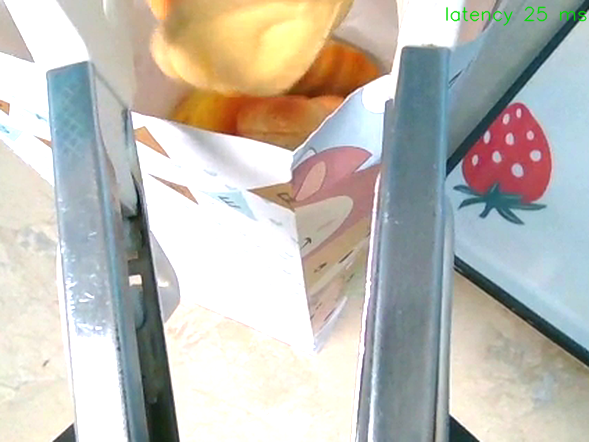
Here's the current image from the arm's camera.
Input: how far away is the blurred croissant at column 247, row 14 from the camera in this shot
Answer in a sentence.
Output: Relative to the camera, the blurred croissant at column 247, row 14 sits at a depth of 13.1 cm.
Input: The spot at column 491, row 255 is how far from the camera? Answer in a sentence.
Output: Measured from the camera, the spot at column 491, row 255 is 35.7 cm away.
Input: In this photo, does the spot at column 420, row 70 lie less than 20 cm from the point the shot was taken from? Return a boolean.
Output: True
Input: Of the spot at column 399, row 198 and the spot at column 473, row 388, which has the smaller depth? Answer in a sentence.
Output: Of the spot at column 399, row 198 and the spot at column 473, row 388, the lower depth value goes to the spot at column 399, row 198.
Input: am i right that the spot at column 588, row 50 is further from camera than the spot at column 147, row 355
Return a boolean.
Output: True
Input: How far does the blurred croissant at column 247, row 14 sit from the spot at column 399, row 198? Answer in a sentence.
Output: As the crow flies, the spot at column 399, row 198 to the blurred croissant at column 247, row 14 is 8.0 cm.
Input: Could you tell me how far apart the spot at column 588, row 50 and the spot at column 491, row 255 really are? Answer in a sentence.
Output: A string stretched from the spot at column 588, row 50 to the spot at column 491, row 255 would measure 17.3 cm.
